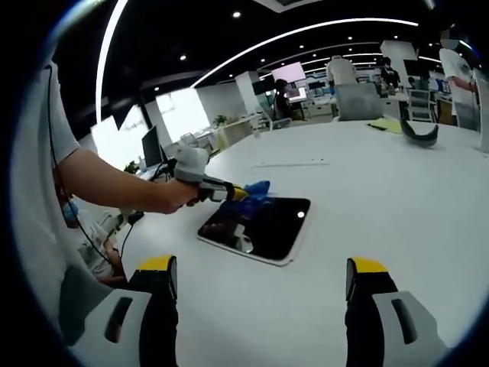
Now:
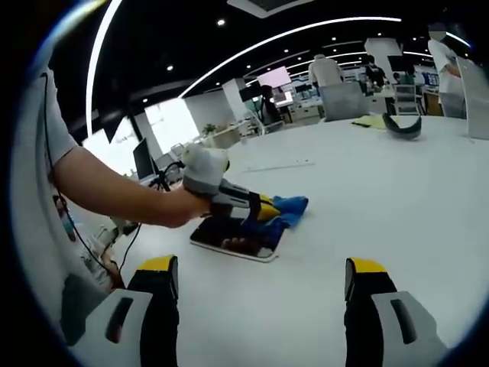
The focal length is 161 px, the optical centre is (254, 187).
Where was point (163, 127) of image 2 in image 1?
[173, 116]
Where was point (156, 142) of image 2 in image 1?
[166, 130]
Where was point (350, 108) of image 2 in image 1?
[364, 110]
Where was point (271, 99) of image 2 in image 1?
[285, 94]
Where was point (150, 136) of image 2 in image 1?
[160, 124]
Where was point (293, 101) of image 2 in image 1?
[307, 97]
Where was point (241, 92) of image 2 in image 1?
[254, 85]
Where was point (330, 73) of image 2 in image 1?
[346, 72]
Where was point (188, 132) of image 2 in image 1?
[198, 122]
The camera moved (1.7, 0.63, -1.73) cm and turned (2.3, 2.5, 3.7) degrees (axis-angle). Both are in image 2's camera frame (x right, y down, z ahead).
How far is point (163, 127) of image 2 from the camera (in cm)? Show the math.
In image 1: (173, 116)
Lens distortion: too large to triangulate
Estimated depth ≈ 420.7 cm
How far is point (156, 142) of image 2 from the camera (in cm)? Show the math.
In image 1: (166, 130)
Lens distortion: too large to triangulate
Estimated depth ≈ 404.7 cm
